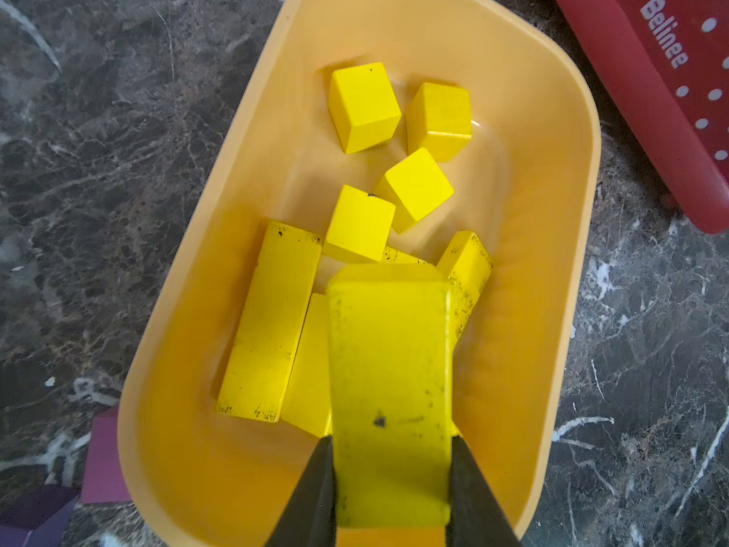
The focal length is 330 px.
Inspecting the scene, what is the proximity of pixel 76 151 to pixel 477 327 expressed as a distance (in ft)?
0.771

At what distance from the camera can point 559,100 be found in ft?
0.566

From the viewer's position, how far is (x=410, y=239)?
202mm

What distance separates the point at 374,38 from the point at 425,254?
118 mm

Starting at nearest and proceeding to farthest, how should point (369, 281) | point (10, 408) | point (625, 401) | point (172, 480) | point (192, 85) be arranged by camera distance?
point (369, 281) < point (172, 480) < point (10, 408) < point (192, 85) < point (625, 401)

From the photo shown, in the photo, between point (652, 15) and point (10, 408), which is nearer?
point (10, 408)

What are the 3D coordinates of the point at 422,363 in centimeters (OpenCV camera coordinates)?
(1.3, 1.9, 7.3)

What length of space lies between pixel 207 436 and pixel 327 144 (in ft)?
0.512

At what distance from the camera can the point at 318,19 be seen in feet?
0.504

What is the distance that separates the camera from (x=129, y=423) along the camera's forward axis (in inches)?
4.35

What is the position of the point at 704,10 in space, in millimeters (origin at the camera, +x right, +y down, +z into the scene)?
(201, -145, 175)

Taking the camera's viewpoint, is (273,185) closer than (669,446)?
Yes

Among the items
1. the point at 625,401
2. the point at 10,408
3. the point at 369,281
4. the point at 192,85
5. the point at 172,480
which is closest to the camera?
the point at 369,281

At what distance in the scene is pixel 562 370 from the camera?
143 mm

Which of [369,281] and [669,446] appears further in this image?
[669,446]

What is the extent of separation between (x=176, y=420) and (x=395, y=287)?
4.53 inches

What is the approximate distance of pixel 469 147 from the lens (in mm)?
215

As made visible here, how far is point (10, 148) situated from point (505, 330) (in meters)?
0.264

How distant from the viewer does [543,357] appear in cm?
14.9

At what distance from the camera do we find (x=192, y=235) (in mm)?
120

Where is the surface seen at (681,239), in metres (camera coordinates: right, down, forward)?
(0.265, -0.026, 0.251)

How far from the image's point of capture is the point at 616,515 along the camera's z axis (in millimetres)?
214

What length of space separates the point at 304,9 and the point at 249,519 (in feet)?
0.632
